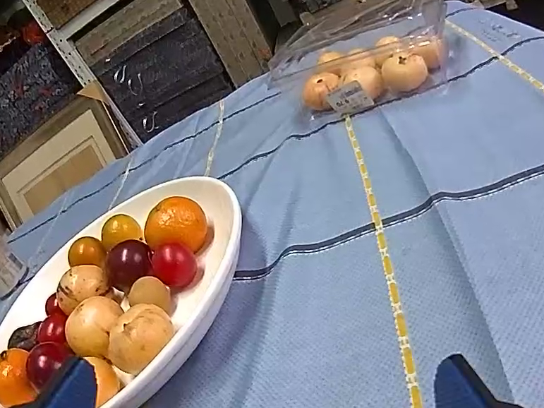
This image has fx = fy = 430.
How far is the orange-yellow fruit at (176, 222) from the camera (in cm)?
32.6
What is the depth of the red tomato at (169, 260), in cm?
28.7
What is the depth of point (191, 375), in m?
0.241
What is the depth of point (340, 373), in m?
0.195
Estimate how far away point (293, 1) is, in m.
1.202
